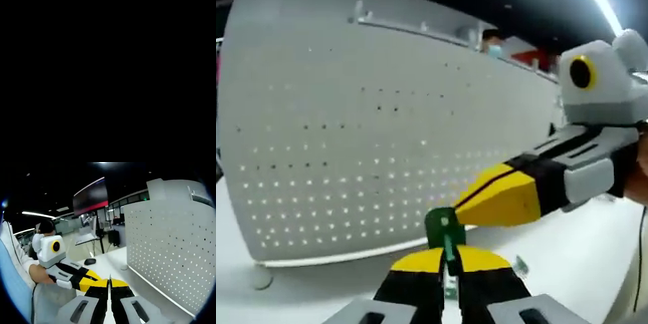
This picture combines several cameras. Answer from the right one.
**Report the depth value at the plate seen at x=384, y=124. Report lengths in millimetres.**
298 mm.

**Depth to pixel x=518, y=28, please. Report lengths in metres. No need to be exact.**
3.07 m.

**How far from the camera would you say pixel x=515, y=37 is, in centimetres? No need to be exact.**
343 cm.

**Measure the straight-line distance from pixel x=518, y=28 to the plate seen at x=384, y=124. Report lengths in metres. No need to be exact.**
3.97 m.

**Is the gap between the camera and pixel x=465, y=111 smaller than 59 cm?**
Yes.

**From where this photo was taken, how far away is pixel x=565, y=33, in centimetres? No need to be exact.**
280 cm.

